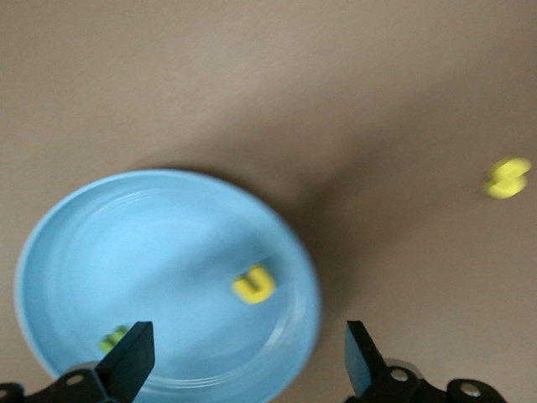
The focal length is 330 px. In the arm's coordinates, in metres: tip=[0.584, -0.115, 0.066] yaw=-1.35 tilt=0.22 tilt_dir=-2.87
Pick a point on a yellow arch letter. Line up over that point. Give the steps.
Yellow arch letter: pixel (253, 285)
Where the gripper would land: (254, 267)
Error right in the image ~ -0.001 m
Error up in the image ~ -0.013 m
Image right, in the arm's axes = (cos(yaw), sin(yaw)) = (cos(-1.35), sin(-1.35)) = (0.219, -0.976)
Image up, in the arm's axes = (-sin(yaw), cos(yaw)) = (0.976, 0.219)
Move = error right * image right + error up * image up = -0.001 * (0.219, -0.976) + (-0.013) * (0.976, 0.219) = (-0.013, -0.002) m
Goal = tip + move = (0.584, -0.115) + (-0.013, -0.002) = (0.571, -0.117) m
Length of the move = sqrt((-0.013)**2 + (-0.002)**2) = 0.013 m
Already lined up (within 0.02 m)? 0.013 < 0.02, so yes
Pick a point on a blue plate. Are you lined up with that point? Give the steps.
Blue plate: pixel (127, 243)
Where the gripper would land: (254, 267)
Error right in the image ~ -0.088 m
Error up in the image ~ 0.018 m
Image right, in the arm's axes = (cos(yaw), sin(yaw)) = (cos(-1.35), sin(-1.35)) = (0.219, -0.976)
Image up, in the arm's axes = (-sin(yaw), cos(yaw)) = (0.976, 0.219)
Move = error right * image right + error up * image up = -0.088 * (0.219, -0.976) + 0.018 * (0.976, 0.219) = (-0.002, 0.090) m
Goal = tip + move = (0.584, -0.115) + (-0.002, 0.090) = (0.582, -0.025) m
Length of the move = sqrt((-0.002)**2 + 0.090**2) = 0.090 m
Lined up (within 0.02 m)? 0.090 >= 0.02, so no
